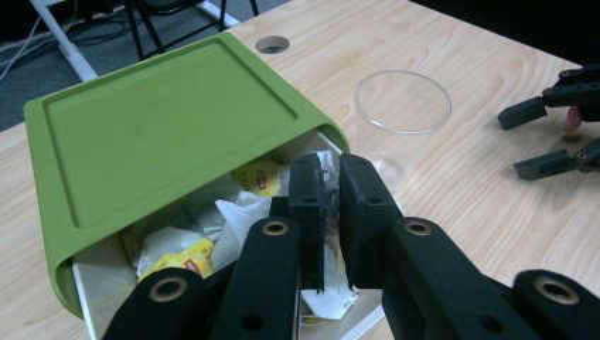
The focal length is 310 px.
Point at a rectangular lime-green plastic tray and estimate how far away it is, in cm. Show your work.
Pixel: (142, 132)
Edge pixels: (41, 216), (274, 72)
Size in the image = √((274 - 41)² + (216 - 72)²) = 274 px
True size ≈ 13.9 cm
Depth = focal length × true size / size in the image = 310 × 13.9 / 274 = 15.7 cm
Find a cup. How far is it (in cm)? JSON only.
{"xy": [402, 102], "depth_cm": 25.9}
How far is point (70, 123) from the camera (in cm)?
17.7
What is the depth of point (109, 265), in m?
0.162
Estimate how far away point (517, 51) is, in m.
0.417
